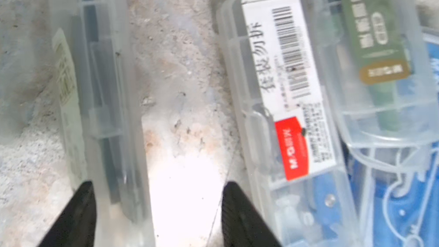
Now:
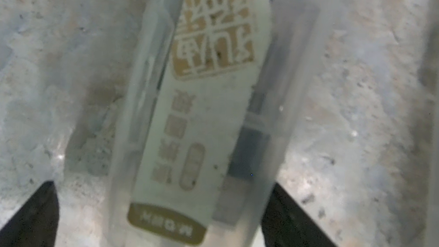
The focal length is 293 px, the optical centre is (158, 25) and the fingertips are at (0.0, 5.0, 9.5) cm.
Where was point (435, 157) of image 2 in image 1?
[230, 71]
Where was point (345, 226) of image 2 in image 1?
[204, 134]
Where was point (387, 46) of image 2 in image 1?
[192, 17]
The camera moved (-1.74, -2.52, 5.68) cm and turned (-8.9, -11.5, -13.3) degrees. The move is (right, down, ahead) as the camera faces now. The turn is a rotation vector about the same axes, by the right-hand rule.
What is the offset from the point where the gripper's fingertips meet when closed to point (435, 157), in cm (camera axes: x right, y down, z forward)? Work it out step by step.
In image 1: (230, 71)
Lens distortion: small
With the camera's turn undone = (230, 71) rotated by (8.9, 11.5, 13.3) degrees = (286, 50)
Disparity in x = 286 − 435 = -149 px
Pixels from centre = 286 − 158 = 128 px
Depth = (focal length × move right − pixels from centre × move ahead) ÷ disparity = (293 × (-1.74) − 128 × 5.68) ÷ (-149) = (-509.82 − 727.04) ÷ (-149) = -1236.86 ÷ (-149) = 8.3 cm
Right of the camera ≈ 7.9 cm
Down from the camera ≈ 3.5 cm
From the fingertips = (right, down, depth) − fingertips = (7.9, 3.5, 8.3) − (0.0, 5.0, 9.5) = (7.9, -1.5, -1.2) cm
Would the fingertips close on that exact spot? no
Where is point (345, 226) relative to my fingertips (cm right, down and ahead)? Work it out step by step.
In image 1: (204, 134)
Lens distortion: small
With the camera's turn undone = (204, 134) rotated by (8.9, 11.5, 13.3) degrees = (241, 103)
Disparity in y = 103 − 226 = -123 px
Pixels from centre = 103 − 25 = 78 px
Depth = (focal length × move down − pixels from centre × move ahead) ÷ disparity = (293 × (-2.52) − 78 × 5.68) ÷ (-123) = (-738.36 − 443.04) ÷ (-123) = -1181.4 ÷ (-123) = 9.6 cm
Right of the camera ≈ 6.1 cm
Down from the camera ≈ 6.2 cm
From the fingertips = (right, down, depth) − fingertips = (6.1, 6.2, 9.6) − (0.0, 5.0, 9.5) = (6.1, 1.2, 0.1) cm
Would the fingertips close on that exact spot? no
